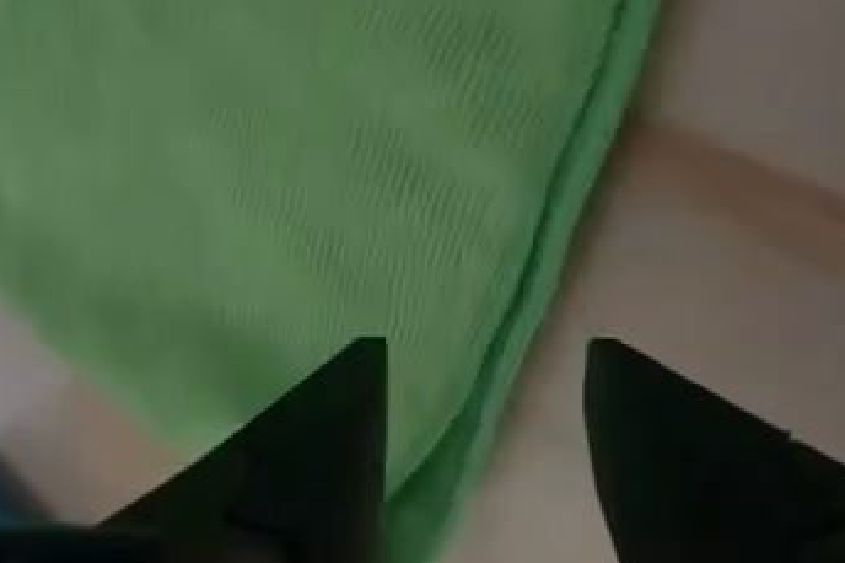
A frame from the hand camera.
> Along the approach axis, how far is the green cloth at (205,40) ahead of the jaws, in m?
0.082 m
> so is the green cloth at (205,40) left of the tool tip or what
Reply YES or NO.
YES
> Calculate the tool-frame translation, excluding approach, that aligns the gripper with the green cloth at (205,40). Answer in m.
0.060 m left, 0.038 m up
